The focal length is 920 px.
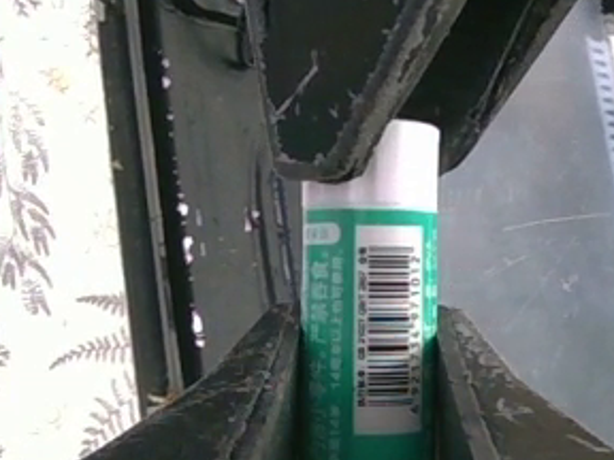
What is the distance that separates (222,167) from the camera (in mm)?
420

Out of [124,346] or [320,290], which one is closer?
[320,290]

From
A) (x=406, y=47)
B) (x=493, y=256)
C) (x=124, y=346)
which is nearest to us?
(x=406, y=47)

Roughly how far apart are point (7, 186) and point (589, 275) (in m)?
0.46

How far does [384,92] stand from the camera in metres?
0.11

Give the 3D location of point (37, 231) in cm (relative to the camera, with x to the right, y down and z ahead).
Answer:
(-9.8, 0.0, 34.7)

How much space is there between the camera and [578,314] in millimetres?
644

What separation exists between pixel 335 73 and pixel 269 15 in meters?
0.01

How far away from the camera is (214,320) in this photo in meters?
0.40

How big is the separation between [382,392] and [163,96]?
302 mm

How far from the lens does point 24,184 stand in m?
0.35

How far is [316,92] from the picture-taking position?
11.8 cm

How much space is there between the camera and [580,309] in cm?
64.6

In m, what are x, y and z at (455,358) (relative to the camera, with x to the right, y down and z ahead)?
(0.019, 0.016, 0.114)

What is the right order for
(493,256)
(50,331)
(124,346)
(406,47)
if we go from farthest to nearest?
(493,256)
(124,346)
(50,331)
(406,47)

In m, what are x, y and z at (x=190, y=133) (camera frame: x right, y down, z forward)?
(-0.050, -0.043, 0.410)

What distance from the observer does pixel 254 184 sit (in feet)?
1.42

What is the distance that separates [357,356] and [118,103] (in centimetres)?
28.7

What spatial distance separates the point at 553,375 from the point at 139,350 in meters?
0.33

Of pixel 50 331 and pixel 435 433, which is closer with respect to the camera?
pixel 435 433

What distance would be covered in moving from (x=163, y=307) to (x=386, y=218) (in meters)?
0.28

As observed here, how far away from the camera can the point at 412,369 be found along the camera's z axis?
123 millimetres
